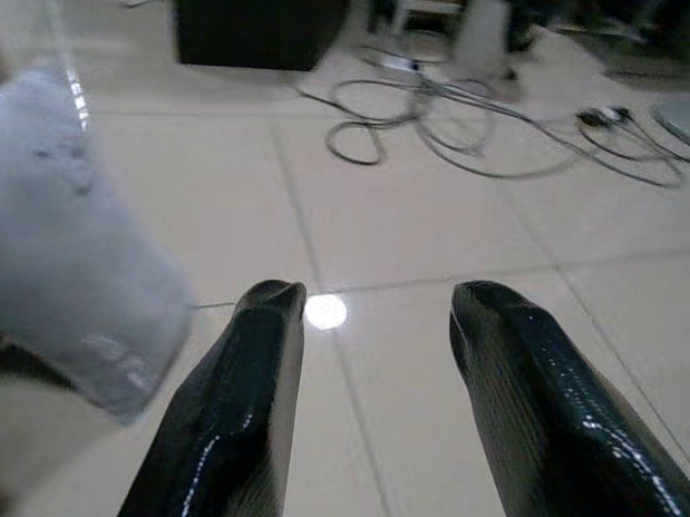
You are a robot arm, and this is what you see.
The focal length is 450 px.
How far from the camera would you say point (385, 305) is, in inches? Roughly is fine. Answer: I'd say 33 inches.
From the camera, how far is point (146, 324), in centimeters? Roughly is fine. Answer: About 61 centimeters.
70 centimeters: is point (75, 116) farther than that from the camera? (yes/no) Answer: No.
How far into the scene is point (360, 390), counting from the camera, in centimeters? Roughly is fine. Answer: It's about 72 centimeters away.
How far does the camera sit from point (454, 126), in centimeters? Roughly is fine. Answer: I'd estimate 123 centimeters.
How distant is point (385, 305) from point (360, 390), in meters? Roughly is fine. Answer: About 0.17 meters apart.
